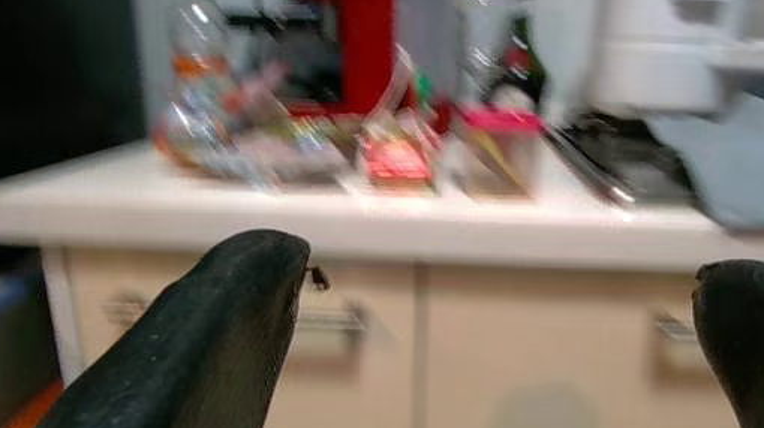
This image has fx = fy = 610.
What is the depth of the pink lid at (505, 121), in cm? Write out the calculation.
Physical size ~ 6.3 cm
Endpoints: (464, 120), (541, 123)
Size in the image = sqrt((541 - 464)**2 + (123 - 120)**2) = 77 px
Depth = focal length * physical size / size in the image = 610 * 6.3 / 77 = 49.9 cm
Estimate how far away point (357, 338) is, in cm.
51.1
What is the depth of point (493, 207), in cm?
49.7
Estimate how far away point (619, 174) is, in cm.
58.3
